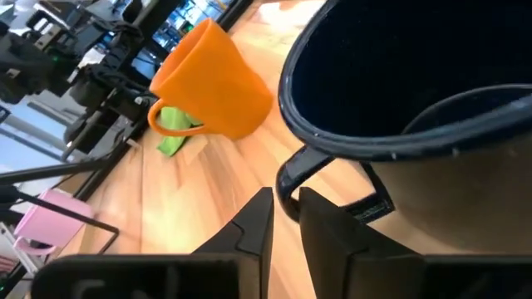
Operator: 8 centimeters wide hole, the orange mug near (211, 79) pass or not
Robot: No
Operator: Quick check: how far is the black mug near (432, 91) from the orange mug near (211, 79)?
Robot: 16.7 centimeters
